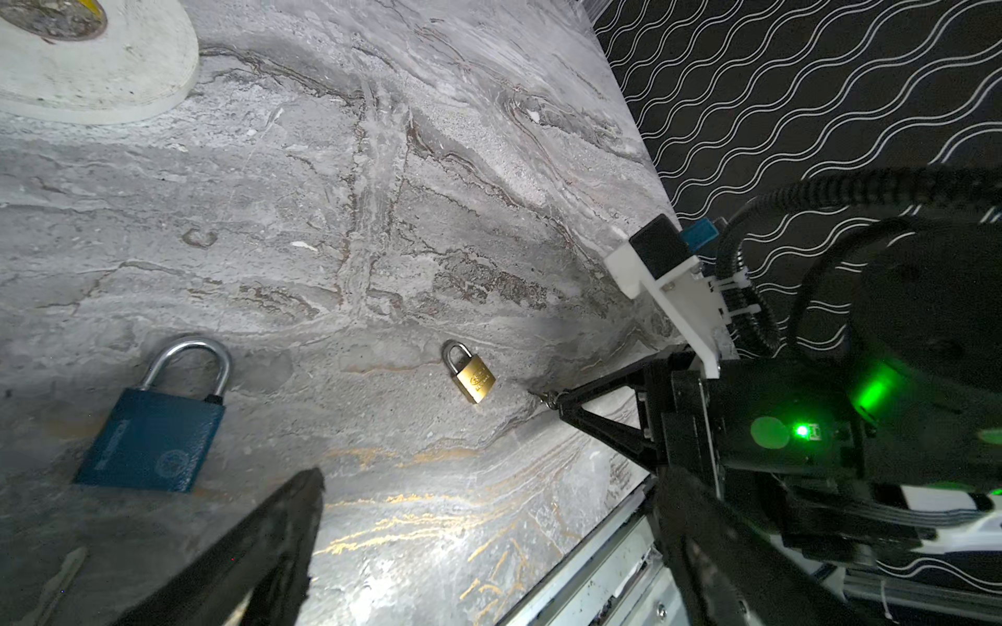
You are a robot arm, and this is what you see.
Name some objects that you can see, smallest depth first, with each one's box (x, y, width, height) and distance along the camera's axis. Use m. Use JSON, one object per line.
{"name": "blue padlock", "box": [75, 337, 157, 155], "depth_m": 0.146}
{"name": "small brass padlock", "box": [442, 340, 53, 63], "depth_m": 0.250}

